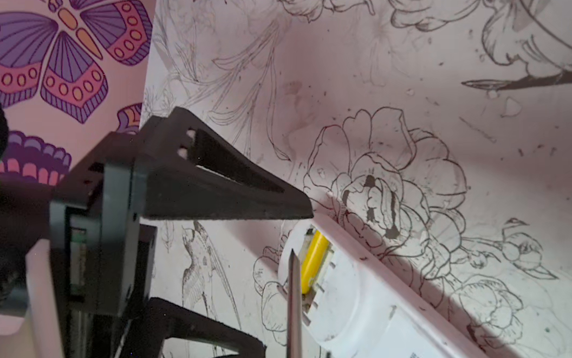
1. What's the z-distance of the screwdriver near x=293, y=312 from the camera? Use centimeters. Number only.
12.6
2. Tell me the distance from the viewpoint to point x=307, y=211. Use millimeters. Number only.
171
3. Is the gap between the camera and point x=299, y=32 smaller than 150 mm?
no
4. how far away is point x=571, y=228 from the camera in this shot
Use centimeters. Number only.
13.4
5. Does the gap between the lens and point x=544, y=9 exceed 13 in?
no
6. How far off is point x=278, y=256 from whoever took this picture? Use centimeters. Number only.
25.8
